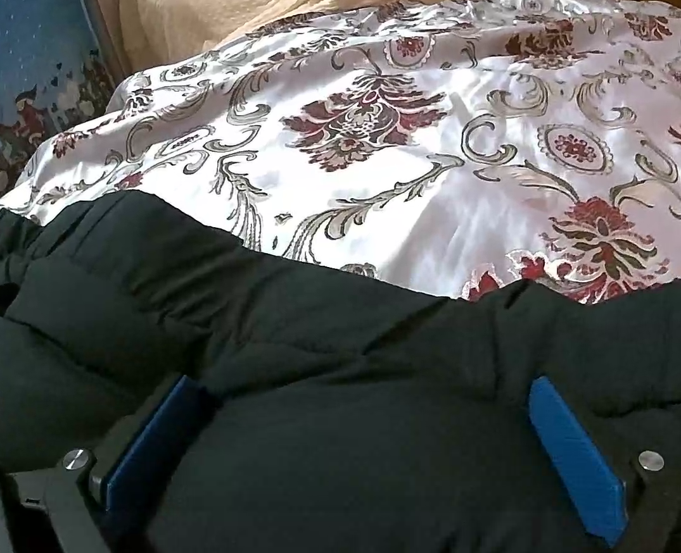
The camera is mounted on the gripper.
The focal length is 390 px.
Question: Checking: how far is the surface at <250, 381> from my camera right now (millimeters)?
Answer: Approx. 122 mm.

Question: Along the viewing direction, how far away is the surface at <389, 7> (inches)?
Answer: Approx. 31.0 in.

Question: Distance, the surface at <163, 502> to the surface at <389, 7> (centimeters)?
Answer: Approx. 102.0 cm.

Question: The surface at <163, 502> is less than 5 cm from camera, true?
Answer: No.

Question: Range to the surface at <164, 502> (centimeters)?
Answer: Approx. 7.7 cm.

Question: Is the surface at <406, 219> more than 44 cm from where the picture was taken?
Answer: No.

